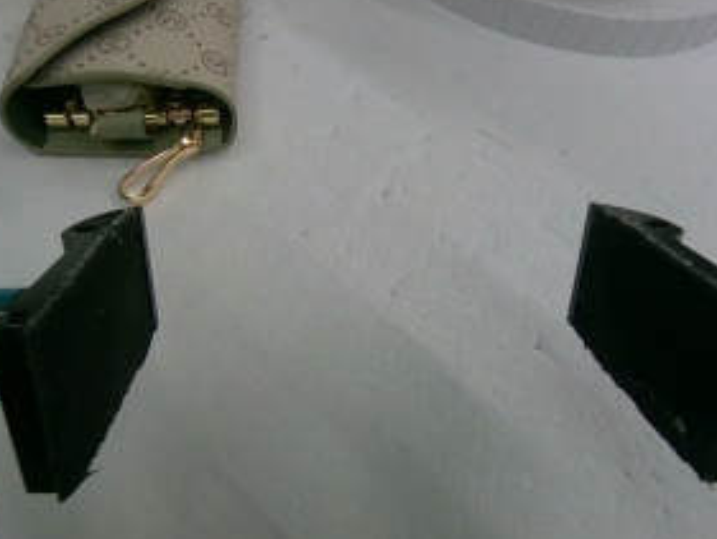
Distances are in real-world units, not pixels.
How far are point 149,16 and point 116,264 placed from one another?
95 millimetres

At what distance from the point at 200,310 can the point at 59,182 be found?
0.057m

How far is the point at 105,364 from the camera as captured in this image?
0.083 metres

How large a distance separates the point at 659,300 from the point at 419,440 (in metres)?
0.058

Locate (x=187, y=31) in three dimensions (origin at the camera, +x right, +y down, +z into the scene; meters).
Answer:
(-0.048, -0.067, 0.152)

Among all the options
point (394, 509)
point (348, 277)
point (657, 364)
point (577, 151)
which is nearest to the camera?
point (657, 364)

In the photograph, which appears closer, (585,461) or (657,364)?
(657,364)

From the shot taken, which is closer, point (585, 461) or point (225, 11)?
point (585, 461)

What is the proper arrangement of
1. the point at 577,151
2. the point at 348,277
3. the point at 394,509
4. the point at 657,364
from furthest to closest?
the point at 577,151 → the point at 348,277 → the point at 394,509 → the point at 657,364

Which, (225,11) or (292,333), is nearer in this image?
(292,333)

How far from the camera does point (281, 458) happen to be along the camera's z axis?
0.116 m

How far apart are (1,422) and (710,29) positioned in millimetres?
268

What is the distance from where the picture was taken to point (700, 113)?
7.98 inches

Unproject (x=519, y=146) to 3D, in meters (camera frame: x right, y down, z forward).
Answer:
(0.051, -0.039, 0.181)

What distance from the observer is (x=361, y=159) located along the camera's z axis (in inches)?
6.61

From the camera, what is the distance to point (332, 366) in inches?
5.11

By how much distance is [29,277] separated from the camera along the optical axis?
130 mm

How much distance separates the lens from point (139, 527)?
0.344 ft

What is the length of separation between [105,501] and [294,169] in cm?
9.9

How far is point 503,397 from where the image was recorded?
0.132 meters

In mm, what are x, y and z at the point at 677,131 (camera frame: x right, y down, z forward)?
(108, -47, 196)

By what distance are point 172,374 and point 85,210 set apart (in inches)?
2.12

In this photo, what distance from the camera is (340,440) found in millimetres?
120
